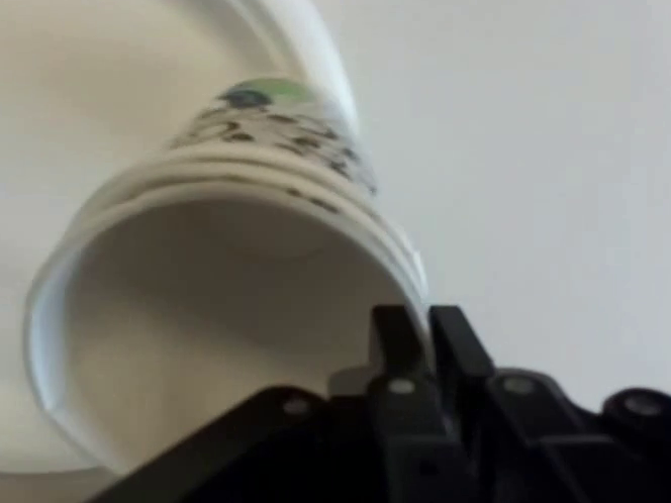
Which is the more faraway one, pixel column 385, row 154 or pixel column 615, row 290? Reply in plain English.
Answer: My answer is pixel column 615, row 290.
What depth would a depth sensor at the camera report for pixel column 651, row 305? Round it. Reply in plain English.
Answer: I'd say 38 centimetres.
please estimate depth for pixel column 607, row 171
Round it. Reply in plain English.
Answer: Maybe 34 centimetres.
